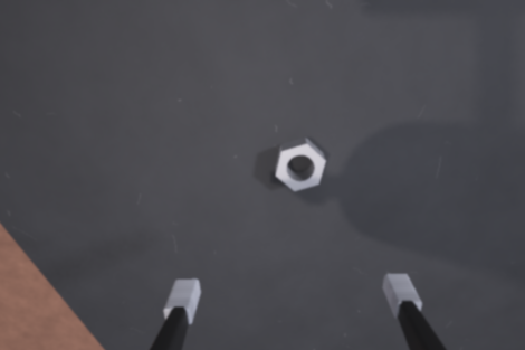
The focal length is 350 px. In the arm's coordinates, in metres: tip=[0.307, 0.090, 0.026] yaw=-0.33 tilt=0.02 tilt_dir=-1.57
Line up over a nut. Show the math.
Nut: pixel (299, 177)
Spot straight below the gripper: (284, 170)
Offset right in the image ≈ 0.011 m
Offset up in the image ≈ -0.009 m
Image right, in the arm's axes = (cos(yaw), sin(yaw)) = (cos(-0.33), sin(-0.33)) = (0.946, -0.324)
Image up, in the arm's axes = (-sin(yaw), cos(yaw)) = (0.324, 0.946)
Move = offset right × image right + offset up × image up = 0.011 × (0.946, -0.324) + (-0.009) × (0.324, 0.946) = (0.007, -0.012) m
New position = tip + move = (0.307, 0.090) + (0.007, -0.012) = (0.314, 0.078) m
Length of the move = √(0.007² + (-0.012)²) = 0.014 m
Lined up before moving (within 0.02 m)? 0.014 < 0.02, so yes
